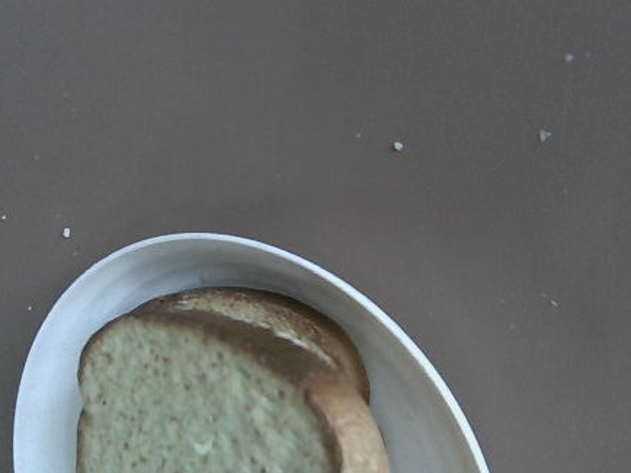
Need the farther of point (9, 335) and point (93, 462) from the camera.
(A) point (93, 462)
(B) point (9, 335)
B
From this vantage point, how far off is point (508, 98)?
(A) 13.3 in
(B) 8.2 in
B
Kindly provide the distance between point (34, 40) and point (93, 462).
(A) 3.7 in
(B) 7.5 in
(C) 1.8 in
B
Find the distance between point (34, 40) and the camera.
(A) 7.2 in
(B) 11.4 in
B
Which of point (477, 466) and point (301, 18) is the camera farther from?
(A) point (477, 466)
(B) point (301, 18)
B
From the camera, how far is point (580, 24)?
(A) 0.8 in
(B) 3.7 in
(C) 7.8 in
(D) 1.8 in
C
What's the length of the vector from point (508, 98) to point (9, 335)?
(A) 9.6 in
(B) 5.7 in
A
